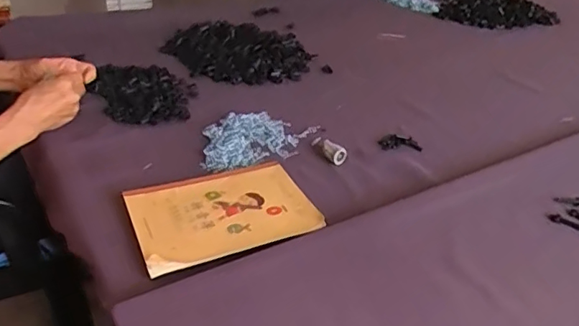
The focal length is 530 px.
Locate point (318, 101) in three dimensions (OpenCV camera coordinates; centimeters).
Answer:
(5.3, -11.1, 95.7)

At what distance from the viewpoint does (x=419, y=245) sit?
589 mm

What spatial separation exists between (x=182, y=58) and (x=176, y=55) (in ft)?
0.077

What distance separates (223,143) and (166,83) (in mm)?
225

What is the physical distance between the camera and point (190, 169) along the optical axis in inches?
29.14

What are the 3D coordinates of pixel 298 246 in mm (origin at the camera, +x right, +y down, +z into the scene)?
(10, 94, 591)

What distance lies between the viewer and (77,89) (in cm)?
79.6

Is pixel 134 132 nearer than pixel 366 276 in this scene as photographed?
No

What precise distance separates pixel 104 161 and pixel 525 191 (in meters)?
0.574

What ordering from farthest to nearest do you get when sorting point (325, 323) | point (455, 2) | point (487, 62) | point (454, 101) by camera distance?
point (455, 2)
point (487, 62)
point (454, 101)
point (325, 323)

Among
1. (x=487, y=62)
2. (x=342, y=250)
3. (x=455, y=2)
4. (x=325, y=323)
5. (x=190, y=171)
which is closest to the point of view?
(x=325, y=323)

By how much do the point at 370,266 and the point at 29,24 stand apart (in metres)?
0.989

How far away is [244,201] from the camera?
0.662 metres

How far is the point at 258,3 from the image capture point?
1352 millimetres

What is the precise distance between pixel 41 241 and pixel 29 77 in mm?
279

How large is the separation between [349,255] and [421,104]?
51.5 centimetres

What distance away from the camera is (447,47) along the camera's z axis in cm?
123.9

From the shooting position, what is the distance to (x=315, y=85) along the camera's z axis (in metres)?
1.017

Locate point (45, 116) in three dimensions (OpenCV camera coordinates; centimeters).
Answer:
(-35.3, -6.7, 76.4)

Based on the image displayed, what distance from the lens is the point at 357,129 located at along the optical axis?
0.897 m

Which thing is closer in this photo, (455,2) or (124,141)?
(124,141)

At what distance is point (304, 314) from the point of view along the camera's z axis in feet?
1.712

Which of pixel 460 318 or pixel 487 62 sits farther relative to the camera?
pixel 487 62
